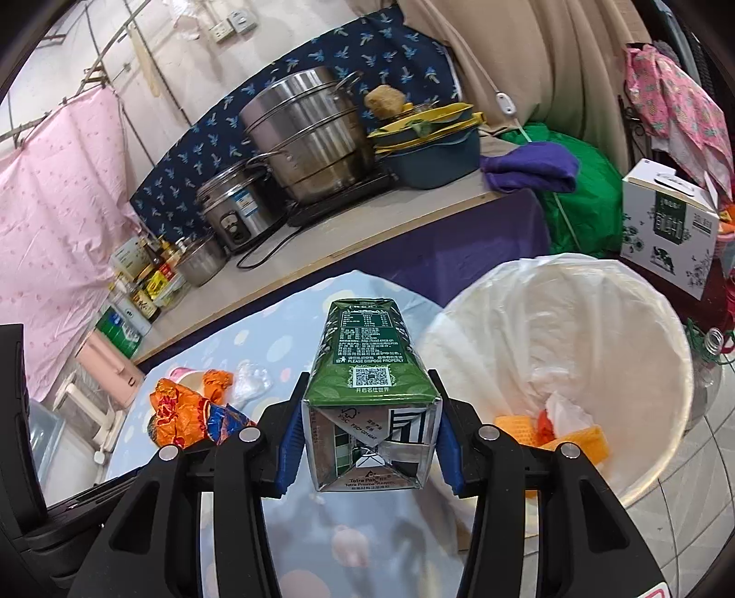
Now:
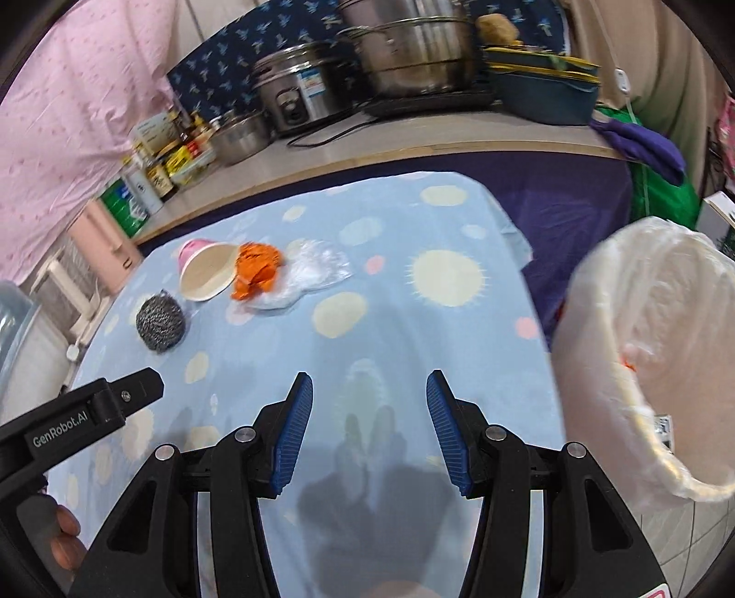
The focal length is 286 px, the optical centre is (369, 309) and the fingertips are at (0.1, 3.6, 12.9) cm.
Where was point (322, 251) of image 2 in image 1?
[253, 371]
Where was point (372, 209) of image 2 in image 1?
[291, 325]
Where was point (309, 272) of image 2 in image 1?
[247, 387]
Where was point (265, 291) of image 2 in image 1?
[220, 404]
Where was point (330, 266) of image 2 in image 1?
[259, 381]
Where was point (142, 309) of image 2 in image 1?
[150, 420]
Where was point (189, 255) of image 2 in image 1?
[175, 382]
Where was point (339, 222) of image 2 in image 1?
[268, 342]
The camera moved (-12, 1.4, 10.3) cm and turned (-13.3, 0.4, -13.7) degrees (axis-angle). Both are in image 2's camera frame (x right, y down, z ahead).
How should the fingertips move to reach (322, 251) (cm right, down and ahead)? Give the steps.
In image 1: (253, 371)
Lens distortion: too large to triangulate
Estimated depth ~ 25.1 cm
Right of the camera = (x - centre x) * depth / focal length = (322 - 369) * 25.1 / 286 = -4.1 cm
Down from the camera = (y - centre y) * depth / focal length = (251 - 309) * 25.1 / 286 = -5.1 cm
From the fingertips = (right, down, depth) - fingertips = (-4.1, -5.1, 25.1) - (0.1, 3.6, 12.9) = (-4.2, -8.7, 12.2) cm
Would the fingertips close on that exact spot? no
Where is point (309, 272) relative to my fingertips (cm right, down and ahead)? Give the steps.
In image 1: (247, 387)
Lens distortion: too large to triangulate
Estimated depth ~ 24.4 cm
Right of the camera = (x - centre x) * depth / focal length = (309 - 369) * 24.4 / 286 = -5.1 cm
Down from the camera = (y - centre y) * depth / focal length = (272 - 309) * 24.4 / 286 = -3.2 cm
From the fingertips = (right, down, depth) - fingertips = (-5.1, -3.2, 24.4) - (0.1, 3.6, 12.9) = (-5.2, -6.8, 11.5) cm
Would the fingertips close on that exact spot? no
